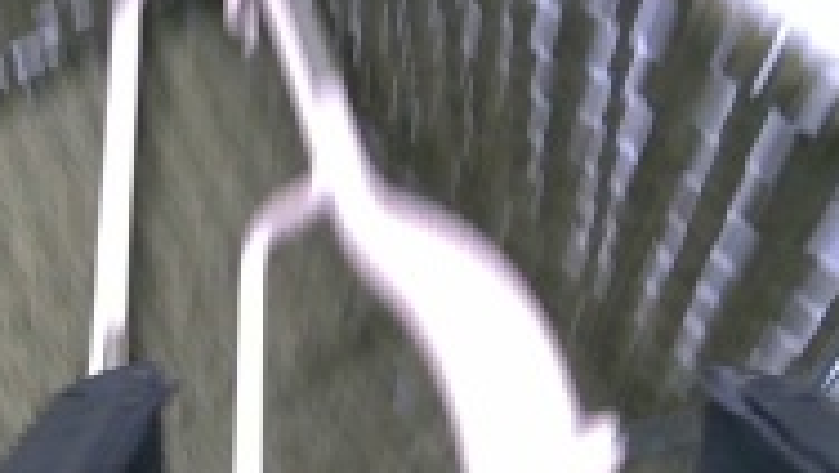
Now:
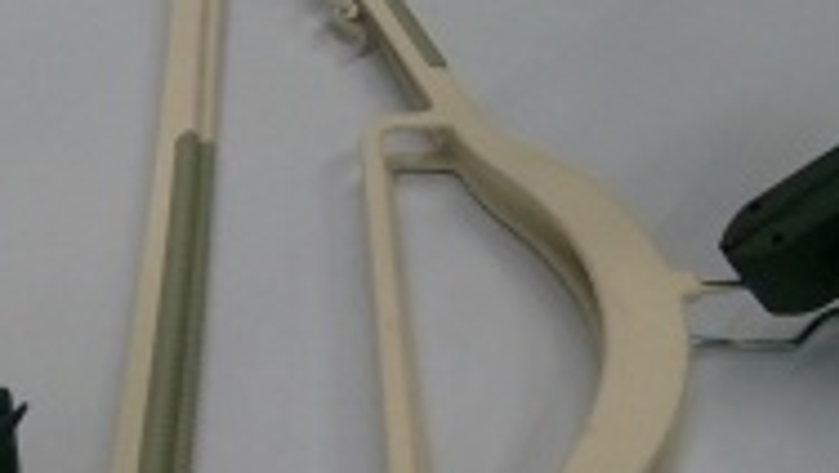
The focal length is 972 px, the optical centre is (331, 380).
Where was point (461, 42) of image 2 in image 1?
out of view
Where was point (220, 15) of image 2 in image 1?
out of view
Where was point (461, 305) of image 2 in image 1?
out of view
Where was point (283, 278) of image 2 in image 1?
out of view
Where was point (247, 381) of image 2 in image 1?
out of view
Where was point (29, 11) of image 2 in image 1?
out of view
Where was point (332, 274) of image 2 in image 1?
out of view
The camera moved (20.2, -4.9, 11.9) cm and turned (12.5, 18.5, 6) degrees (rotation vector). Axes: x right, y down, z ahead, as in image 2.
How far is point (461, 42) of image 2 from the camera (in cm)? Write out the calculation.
Match in image 1: out of view, so can't triangulate
Depth ≈ 33.6 cm
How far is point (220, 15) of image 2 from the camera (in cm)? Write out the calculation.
Match in image 1: out of view, so can't triangulate
Depth ≈ 33.9 cm
